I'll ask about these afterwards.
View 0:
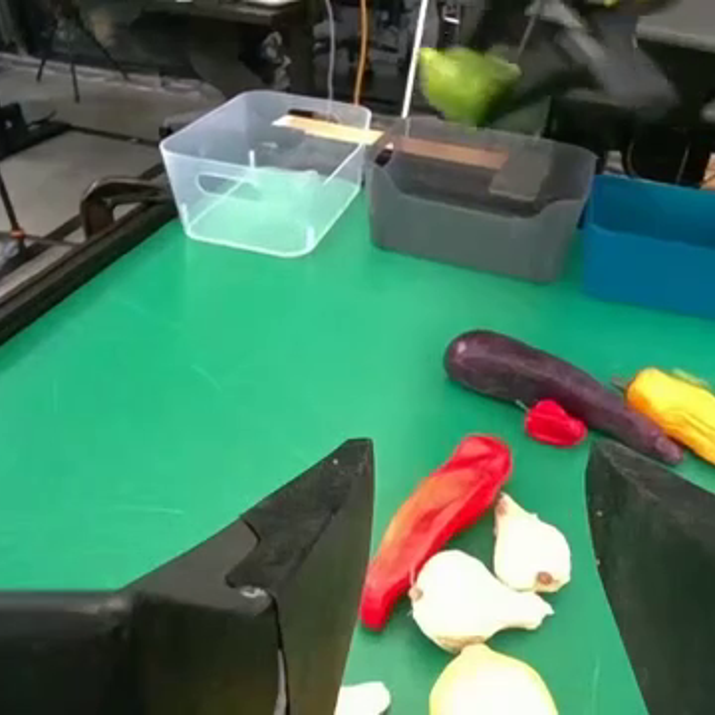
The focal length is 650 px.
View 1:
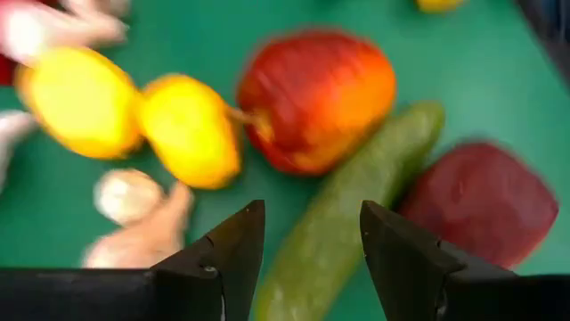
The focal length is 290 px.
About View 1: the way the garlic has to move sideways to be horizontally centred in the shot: right.
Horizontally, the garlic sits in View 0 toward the right.
